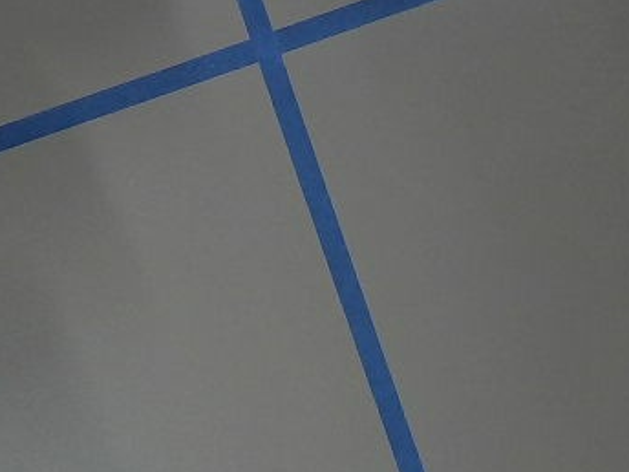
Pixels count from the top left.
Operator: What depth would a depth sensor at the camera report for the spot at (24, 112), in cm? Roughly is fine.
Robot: 33 cm
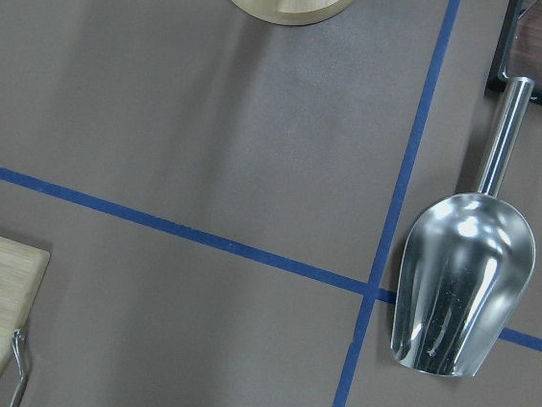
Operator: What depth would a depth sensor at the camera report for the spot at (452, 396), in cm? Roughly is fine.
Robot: 36 cm
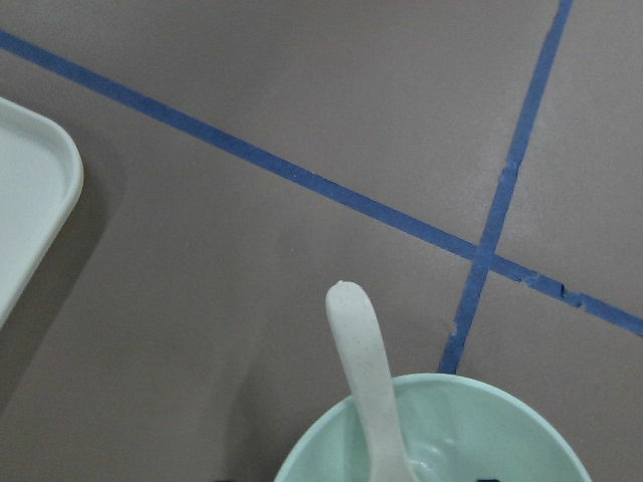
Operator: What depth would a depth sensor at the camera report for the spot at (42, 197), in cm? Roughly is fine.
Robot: 24 cm
